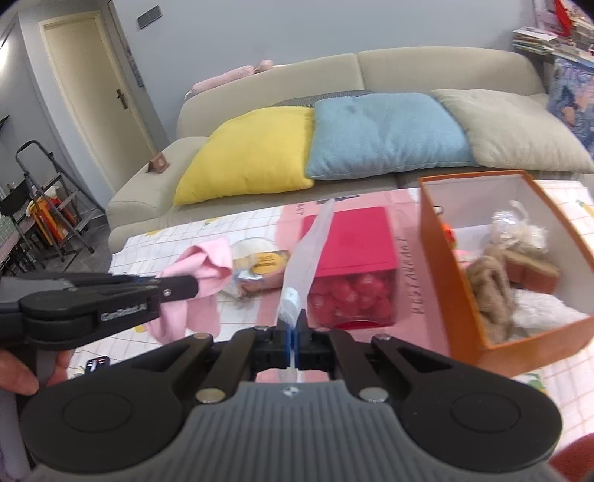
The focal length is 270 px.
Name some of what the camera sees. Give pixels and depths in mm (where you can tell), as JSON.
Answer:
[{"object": "open orange box", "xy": [438, 252], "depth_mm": 346}, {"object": "flat white mesh packet", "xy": [308, 252]}]

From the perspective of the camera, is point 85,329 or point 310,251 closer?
point 85,329

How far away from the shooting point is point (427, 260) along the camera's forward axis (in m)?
0.425

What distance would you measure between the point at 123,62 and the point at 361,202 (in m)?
3.116

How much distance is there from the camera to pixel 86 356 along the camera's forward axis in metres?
0.465

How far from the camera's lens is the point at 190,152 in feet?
3.804

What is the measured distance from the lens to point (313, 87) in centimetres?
113.7

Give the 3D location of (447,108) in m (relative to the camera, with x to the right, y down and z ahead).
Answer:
(0.453, -0.412, 0.650)

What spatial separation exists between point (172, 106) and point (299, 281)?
1798mm

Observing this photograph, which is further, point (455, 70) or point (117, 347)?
point (455, 70)

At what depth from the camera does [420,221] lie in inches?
17.44

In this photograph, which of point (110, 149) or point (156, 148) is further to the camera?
point (156, 148)

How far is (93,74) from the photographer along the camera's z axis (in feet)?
6.028

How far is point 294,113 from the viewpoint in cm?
84.7

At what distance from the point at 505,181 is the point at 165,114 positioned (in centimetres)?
182.1

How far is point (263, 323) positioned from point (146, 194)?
0.767 meters

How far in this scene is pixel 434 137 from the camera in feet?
1.864

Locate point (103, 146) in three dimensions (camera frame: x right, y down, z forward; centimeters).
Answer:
(-184.1, -100.0, 211.3)
